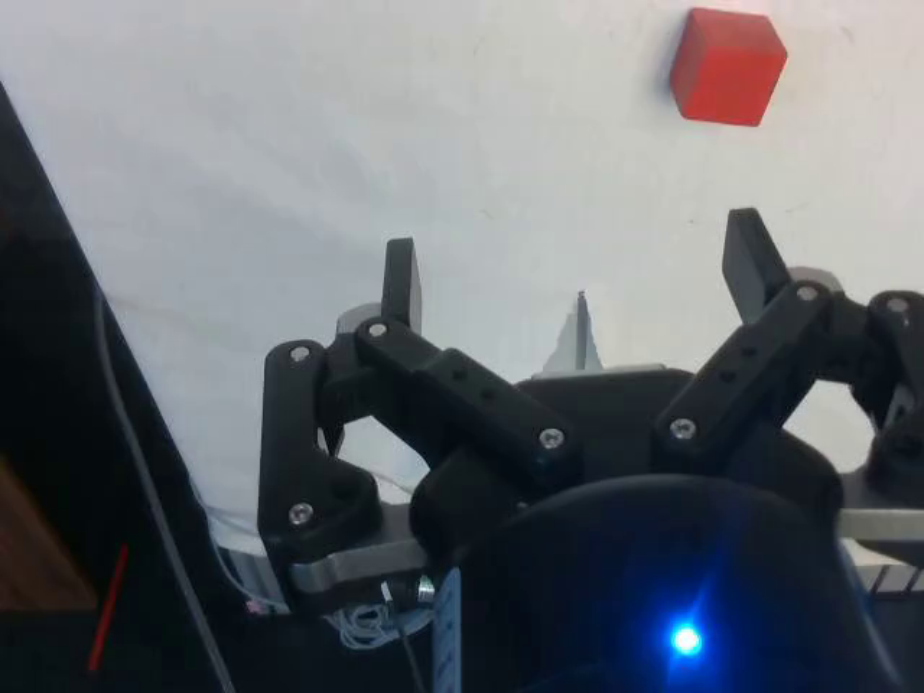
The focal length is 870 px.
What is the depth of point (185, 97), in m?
0.576
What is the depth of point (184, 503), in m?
1.044
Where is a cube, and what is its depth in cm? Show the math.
Pixel: (725, 65)
Edge pixels: (672, 60), (779, 74)
Size in the image = sqrt((779 - 672)^2 + (74 - 60)^2) = 108 px
Real size: about 6.8 cm
Depth = focal length * real size / size in the image = 870 * 6.8 / 108 = 54.8 cm
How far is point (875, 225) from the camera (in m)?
0.656
